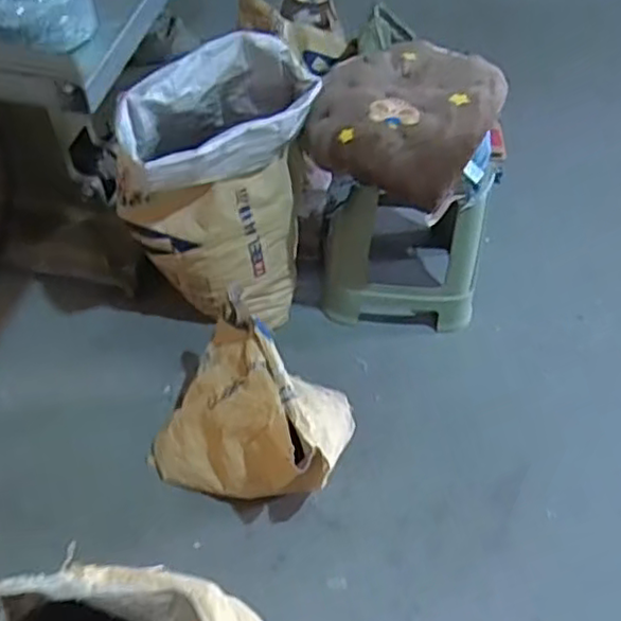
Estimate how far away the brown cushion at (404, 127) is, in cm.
143.0
